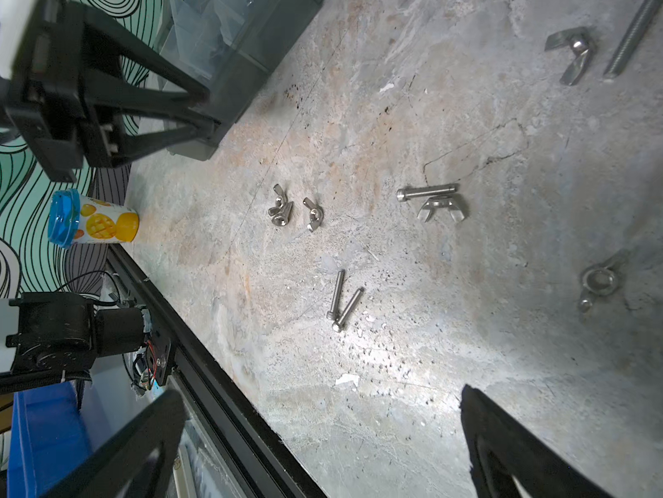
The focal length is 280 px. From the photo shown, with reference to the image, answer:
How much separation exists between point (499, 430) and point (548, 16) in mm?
191

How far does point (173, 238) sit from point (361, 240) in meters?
0.34

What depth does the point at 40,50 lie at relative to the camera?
5.62 inches

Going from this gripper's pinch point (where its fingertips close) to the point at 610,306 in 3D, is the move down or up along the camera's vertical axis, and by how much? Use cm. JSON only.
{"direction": "up", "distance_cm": 2.6}

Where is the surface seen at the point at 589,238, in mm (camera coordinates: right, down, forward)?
(120, -5, 139)

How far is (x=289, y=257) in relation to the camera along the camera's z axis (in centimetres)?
25.8

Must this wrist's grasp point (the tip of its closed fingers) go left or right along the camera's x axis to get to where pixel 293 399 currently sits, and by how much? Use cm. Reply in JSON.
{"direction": "left", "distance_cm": 2.8}

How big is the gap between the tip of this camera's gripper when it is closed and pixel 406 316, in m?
0.11

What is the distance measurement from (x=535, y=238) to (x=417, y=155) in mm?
83

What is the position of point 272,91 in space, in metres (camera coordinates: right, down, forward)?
(-0.064, -0.158, 0.295)

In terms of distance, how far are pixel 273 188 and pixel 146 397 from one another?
1.224 feet

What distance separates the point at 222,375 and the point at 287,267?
14.9cm

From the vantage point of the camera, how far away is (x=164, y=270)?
16.65 inches

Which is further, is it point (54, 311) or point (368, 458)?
point (54, 311)

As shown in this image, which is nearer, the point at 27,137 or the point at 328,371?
the point at 27,137

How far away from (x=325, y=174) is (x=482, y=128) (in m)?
0.12

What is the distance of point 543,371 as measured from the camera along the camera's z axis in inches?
5.71

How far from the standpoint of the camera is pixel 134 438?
71 mm

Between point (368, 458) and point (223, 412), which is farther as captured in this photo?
point (223, 412)

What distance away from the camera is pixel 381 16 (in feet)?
0.72

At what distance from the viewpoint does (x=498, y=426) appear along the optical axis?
0.268 feet

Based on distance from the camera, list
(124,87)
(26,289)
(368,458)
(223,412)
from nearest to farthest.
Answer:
1. (124,87)
2. (368,458)
3. (223,412)
4. (26,289)

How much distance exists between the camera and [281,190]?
26.2 cm

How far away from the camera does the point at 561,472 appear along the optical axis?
0.219ft

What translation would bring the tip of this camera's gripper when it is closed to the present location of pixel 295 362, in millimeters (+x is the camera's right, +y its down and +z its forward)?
(-26, 42, 147)

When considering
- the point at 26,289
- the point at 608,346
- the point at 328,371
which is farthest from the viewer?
the point at 26,289

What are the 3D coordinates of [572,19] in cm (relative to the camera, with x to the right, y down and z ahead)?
(12.2, -10.9, 14.9)
